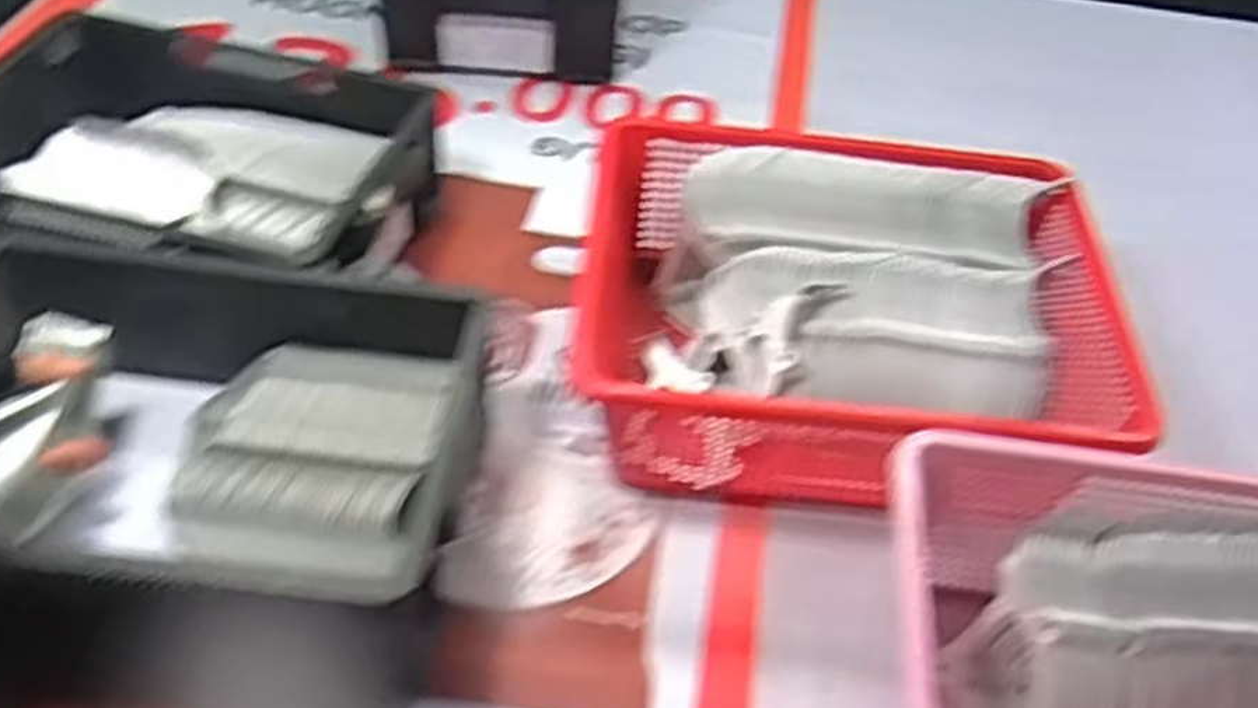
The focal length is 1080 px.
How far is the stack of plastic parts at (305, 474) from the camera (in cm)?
72.2
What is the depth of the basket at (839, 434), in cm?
82.6
